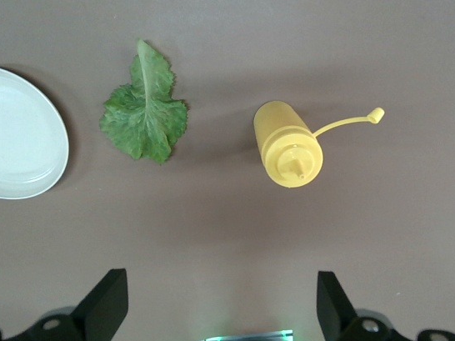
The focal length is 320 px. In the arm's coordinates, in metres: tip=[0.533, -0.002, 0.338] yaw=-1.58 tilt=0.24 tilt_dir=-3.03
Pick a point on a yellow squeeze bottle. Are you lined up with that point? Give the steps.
Yellow squeeze bottle: at (290, 147)
Going straight down, the gripper lands at: (230, 122)
Error right in the picture ≈ 0.063 m
Error up in the picture ≈ 0.013 m (measured parallel to the ground, though from here the point appears below the landing spot)
Picture right, in the arm's axes = (cos(yaw), sin(yaw)) = (cos(-1.58), sin(-1.58)) = (-0.009, -1.000)
Picture up, in the arm's axes = (-sin(yaw), cos(yaw)) = (1.000, -0.009)
Move = error right × picture right + error up × picture up = 0.063 × (-0.009, -1.000) + 0.013 × (1.000, -0.009) = (0.012, -0.063) m
Goal = tip + move = (0.533, -0.002) + (0.012, -0.063) = (0.545, -0.065) m
Distance to move = √(0.012² + (-0.063)²) = 0.064 m
Lined up (within 0.02 m)? 0.064 ≥ 0.02, so no
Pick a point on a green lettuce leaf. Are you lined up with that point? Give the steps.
Green lettuce leaf: at (143, 122)
Going straight down, the gripper lands at: (230, 122)
Error right in the picture ≈ -0.123 m
Error up in the picture ≈ 0.008 m
Picture right, in the arm's axes = (cos(yaw), sin(yaw)) = (cos(-1.58), sin(-1.58)) = (-0.009, -1.000)
Picture up, in the arm's axes = (-sin(yaw), cos(yaw)) = (1.000, -0.009)
Move = error right × picture right + error up × picture up = -0.123 × (-0.009, -1.000) + 0.008 × (1.000, -0.009) = (0.009, 0.123) m
Goal = tip + move = (0.533, -0.002) + (0.009, 0.123) = (0.542, 0.121) m
Distance to move = √(0.009² + 0.123²) = 0.123 m
Lined up (within 0.02 m)? 0.123 ≥ 0.02, so no
